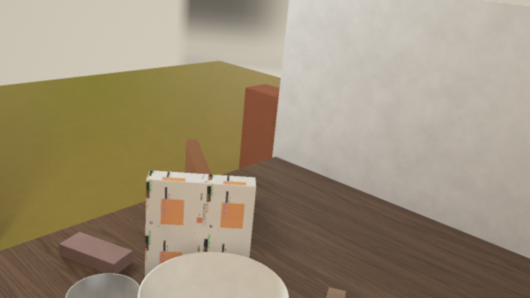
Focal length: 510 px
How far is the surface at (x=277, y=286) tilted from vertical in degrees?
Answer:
Approximately 2°
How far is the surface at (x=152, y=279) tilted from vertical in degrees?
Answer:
Approximately 2°
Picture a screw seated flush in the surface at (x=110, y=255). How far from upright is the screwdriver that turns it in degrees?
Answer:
Approximately 0°
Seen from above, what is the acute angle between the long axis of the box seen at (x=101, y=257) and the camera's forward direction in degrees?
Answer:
Approximately 68°
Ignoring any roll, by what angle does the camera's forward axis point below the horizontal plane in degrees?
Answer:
Approximately 21°
